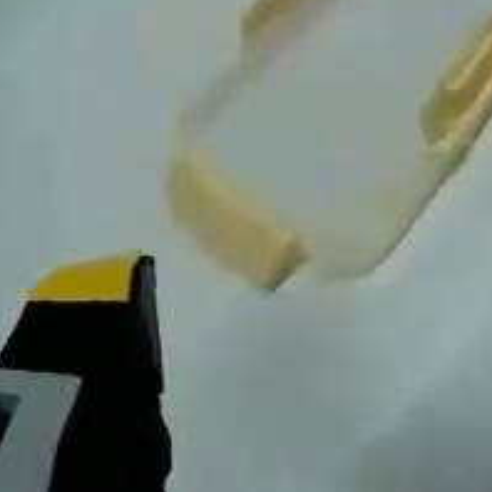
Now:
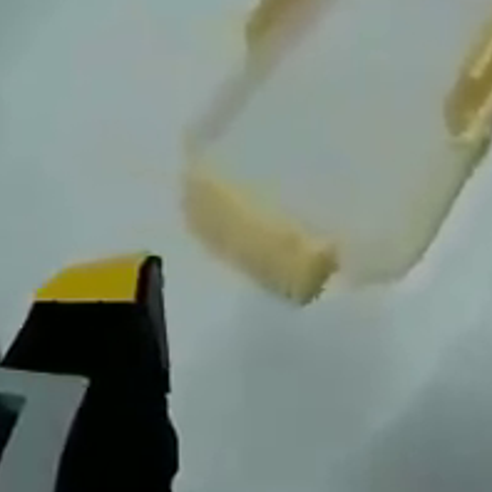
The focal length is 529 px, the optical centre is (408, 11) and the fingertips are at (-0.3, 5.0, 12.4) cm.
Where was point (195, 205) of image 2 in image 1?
[177, 191]
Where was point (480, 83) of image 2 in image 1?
[460, 95]
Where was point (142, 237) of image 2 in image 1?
[127, 223]
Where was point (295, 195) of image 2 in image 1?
[274, 188]
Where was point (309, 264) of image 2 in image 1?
[277, 255]
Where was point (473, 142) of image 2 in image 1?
[449, 152]
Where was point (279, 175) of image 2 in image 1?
[261, 168]
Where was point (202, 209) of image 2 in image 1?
[184, 196]
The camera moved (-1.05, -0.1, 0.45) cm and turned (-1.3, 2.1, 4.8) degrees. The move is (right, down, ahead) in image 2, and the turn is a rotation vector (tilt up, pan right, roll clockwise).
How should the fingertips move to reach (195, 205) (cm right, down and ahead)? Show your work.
In image 1: (177, 191)
Lens distortion: large, but it has little effect on this depth
With the camera's turn undone = (177, 191) rotated by (1.3, -2.1, -4.8) degrees = (171, 200)
Parallax in x = 171 - 195 = -24 px
Pixels from centre = 171 - 408 = -237 px
Depth = (focal length * move right - pixels from centre * move ahead) / parallax = (529 * (-1.05) - (-237) * 0.45) / (-24) = (-555.45 - (-106.65)) / (-24) = -448.8 / (-24) = 18.7 cm
Right of the camera ~ -8.4 cm
Down from the camera ~ 7.7 cm
Offset = (right, down, depth) - fingertips = (-8.4, 7.7, 18.7) - (-0.3, 5.0, 12.4) = (-8.1, 2.7, 6.3) cm
Is that point where the fingertips would close? no
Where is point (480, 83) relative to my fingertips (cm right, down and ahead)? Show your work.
In image 1: (460, 95)
Lens distortion: small
With the camera's turn undone = (460, 95) rotated by (1.3, -2.1, -4.8) degrees = (447, 79)
Parallax in x = 447 - 480 = -33 px
Pixels from centre = 447 - 408 = 39 px
Depth = (focal length * move right - pixels from centre * move ahead) / parallax = (529 * (-1.05) - 39 * 0.45) / (-33) = (-555.45 - 17.55) / (-33) = -573 / (-33) = 17.4 cm
Right of the camera = (x - centre x) * depth / focal length = (480 - 408) * 17.4 / 529 = 2.4 cm
Down from the camera = (y - centre y) * depth / focal length = (83 - 11) * 17.4 / 529 = 2.4 cm
Offset = (right, down, depth) - fingertips = (2.4, 2.4, 17.4) - (-0.3, 5.0, 12.4) = (2.7, -2.6, 5.0) cm
Is that point where the fingertips would close? no
